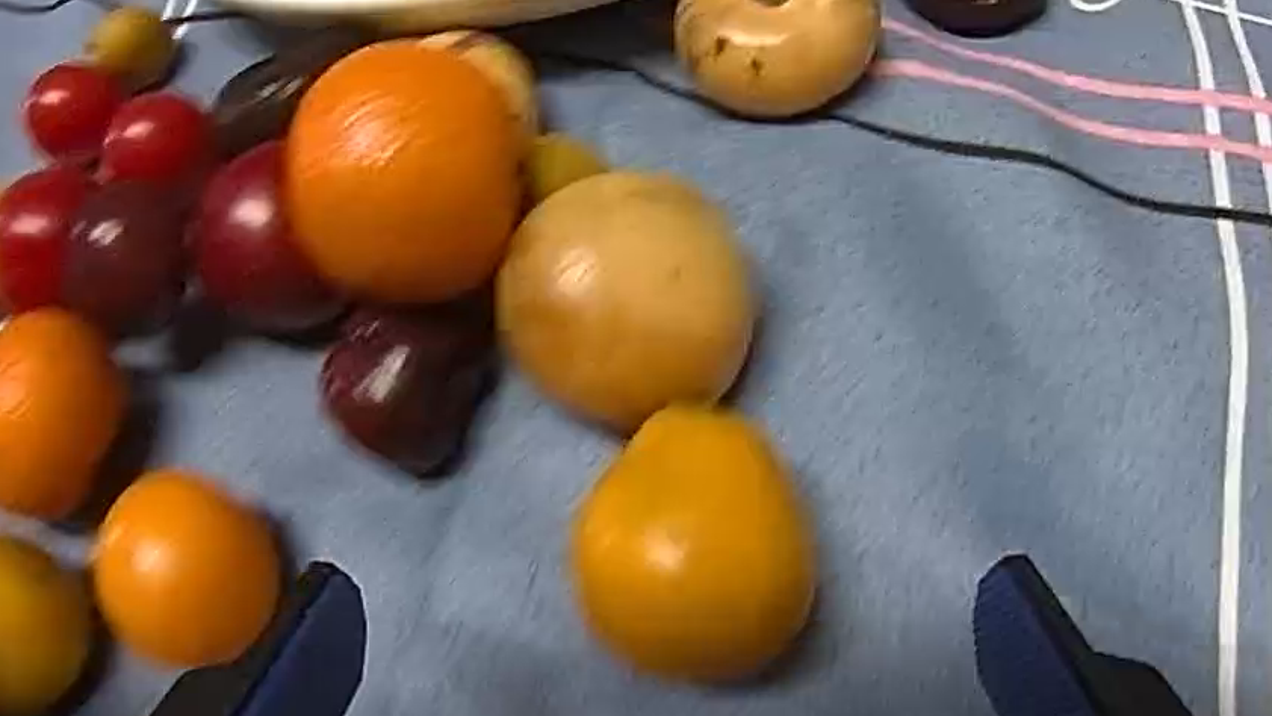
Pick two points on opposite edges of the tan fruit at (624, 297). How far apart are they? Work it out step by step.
Actual size ≈ 4.4 cm
Opposite edges: (503, 340), (743, 256)
Size in pixels = sqrt((743 - 503)^2 + (340 - 256)^2) = 254 px
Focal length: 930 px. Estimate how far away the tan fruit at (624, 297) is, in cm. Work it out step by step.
Distance from the camera = focal length * actual size / size in pixels = 930 * 4.4 / 254 = 16.1 cm
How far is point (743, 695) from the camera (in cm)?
14.4
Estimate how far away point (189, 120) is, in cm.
20.2
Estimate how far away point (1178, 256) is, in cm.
17.5
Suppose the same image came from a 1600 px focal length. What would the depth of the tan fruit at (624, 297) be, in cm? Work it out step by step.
Distance from the camera = focal length * actual size / size in pixels = 1600 * 4.4 / 254 = 27.7 cm
